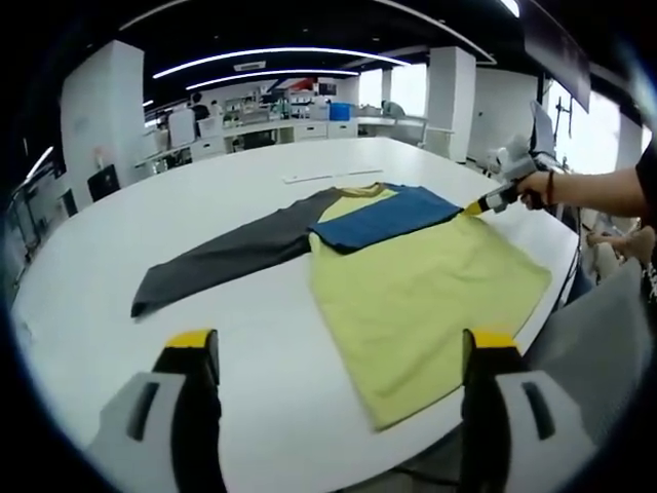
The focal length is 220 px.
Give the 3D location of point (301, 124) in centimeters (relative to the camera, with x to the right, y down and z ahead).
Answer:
(-42.2, -134.6, 217.6)

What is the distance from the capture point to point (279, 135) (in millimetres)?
2672

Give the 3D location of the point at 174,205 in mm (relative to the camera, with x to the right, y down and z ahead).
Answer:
(-449, -103, 462)

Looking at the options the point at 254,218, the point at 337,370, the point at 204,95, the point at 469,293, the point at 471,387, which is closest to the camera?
the point at 471,387

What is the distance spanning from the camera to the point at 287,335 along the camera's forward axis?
20.0 cm

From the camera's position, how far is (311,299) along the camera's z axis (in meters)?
0.24

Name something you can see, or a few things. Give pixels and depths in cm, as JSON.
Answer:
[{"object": "yellow shirt", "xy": [421, 287], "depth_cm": 25.3}, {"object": "white table", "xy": [154, 205], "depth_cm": 47.5}, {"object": "thin pale strip", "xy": [335, 177], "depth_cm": 57.8}]

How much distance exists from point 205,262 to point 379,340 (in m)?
0.26

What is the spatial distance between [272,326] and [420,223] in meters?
0.30

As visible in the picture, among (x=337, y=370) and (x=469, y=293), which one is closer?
(x=337, y=370)

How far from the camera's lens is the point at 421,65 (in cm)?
376.0

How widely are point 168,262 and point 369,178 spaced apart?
0.51 meters

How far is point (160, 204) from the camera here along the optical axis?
1.561ft

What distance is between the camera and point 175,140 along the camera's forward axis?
5.248ft

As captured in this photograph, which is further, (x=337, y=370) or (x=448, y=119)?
(x=448, y=119)

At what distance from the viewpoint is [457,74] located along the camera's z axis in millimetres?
2688

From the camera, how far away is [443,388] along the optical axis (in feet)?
0.48

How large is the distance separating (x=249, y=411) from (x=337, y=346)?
0.10 meters
